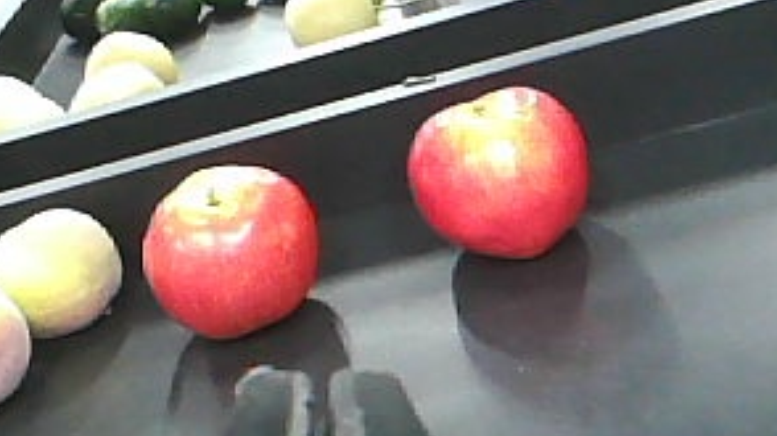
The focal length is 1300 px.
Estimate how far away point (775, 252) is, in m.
0.653
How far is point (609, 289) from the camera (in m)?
0.667
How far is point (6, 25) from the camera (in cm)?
129.1
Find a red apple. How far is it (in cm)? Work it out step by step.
Pixel: (231, 247)
Edges: (144, 252), (318, 252)
Size in pixels = 318 - 144 = 174 px
True size ≈ 9.6 cm
Distance = focal length · true size / size in pixels = 1300 · 9.6 / 174 = 71.7 cm
